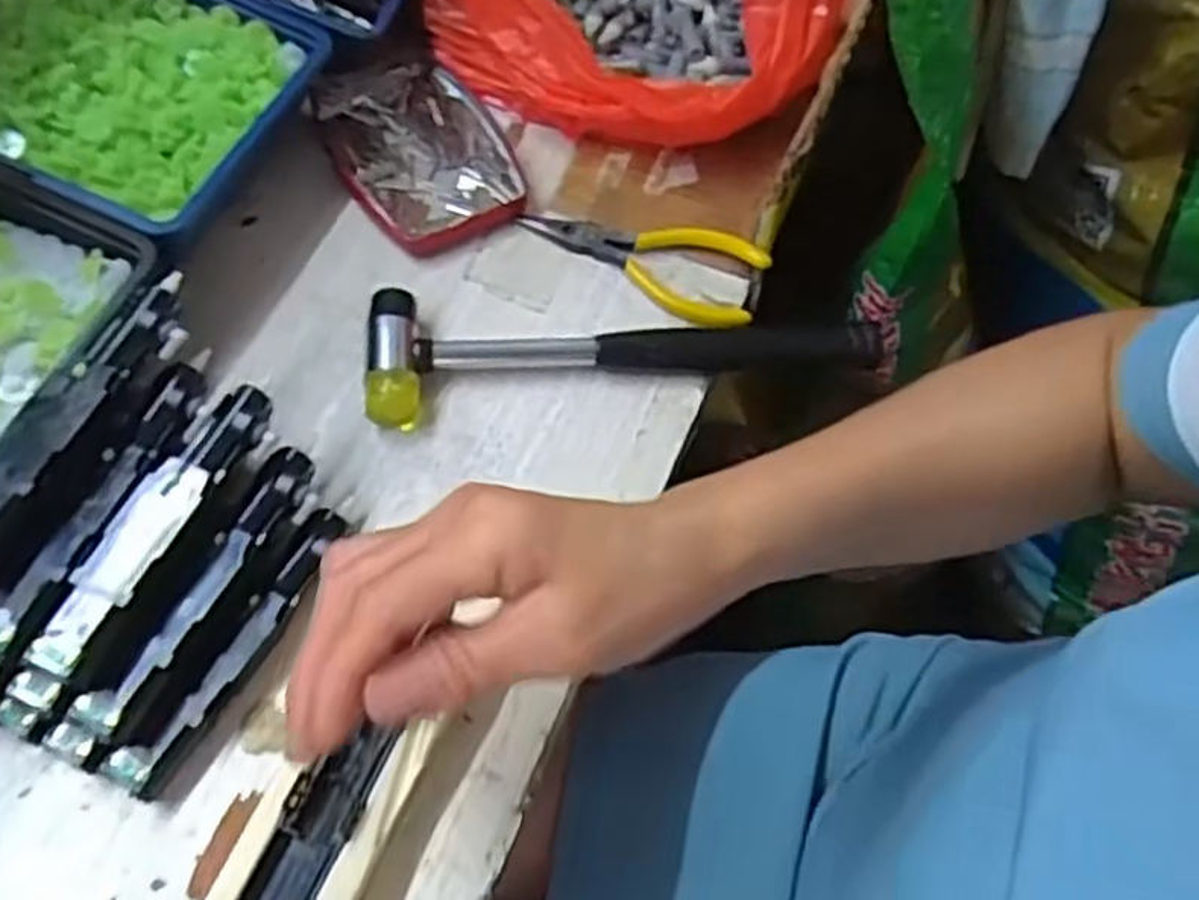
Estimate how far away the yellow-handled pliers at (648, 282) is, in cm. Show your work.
Edge pixels: (523, 215), (758, 274)
Actual size parallel to the image plane ~ 11.9 cm
Size in pixels = sqrt((758 - 523)**2 + (274 - 215)**2) = 242 px
Focal length ~ 980 px
Depth = focal length * actual size / size in pixels = 980 * 11.9 / 242 = 48.2 cm
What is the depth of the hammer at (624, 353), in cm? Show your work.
Edge pixels: (365, 359), (883, 359)
Actual size parallel to the image plane ~ 23.6 cm
Size in pixels = 883 - 365 = 518 px
Depth = focal length * actual size / size in pixels = 980 * 23.6 / 518 = 44.6 cm
